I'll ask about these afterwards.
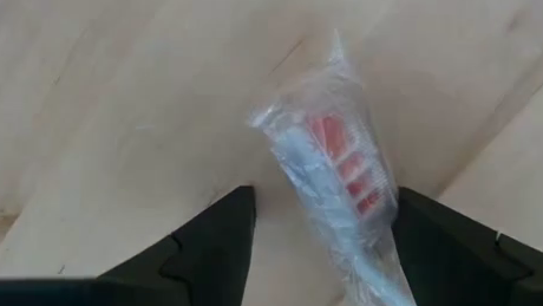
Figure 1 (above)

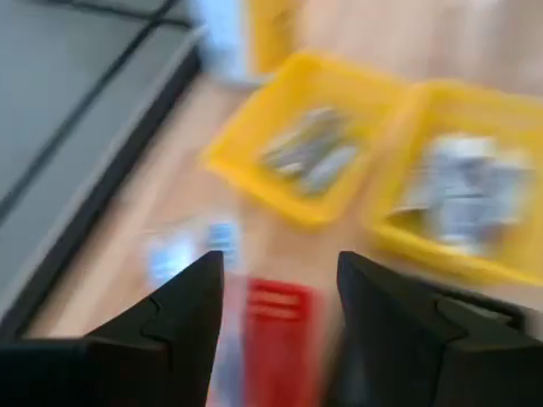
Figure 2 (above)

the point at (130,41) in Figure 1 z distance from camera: 9.6 cm
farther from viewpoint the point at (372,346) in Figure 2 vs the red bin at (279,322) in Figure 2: the red bin at (279,322) in Figure 2
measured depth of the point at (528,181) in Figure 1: 10.2 cm
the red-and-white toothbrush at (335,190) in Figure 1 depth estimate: 9.6 cm
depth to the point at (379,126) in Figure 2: 34.2 cm
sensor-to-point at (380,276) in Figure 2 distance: 8.6 cm
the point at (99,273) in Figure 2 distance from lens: 30.9 cm
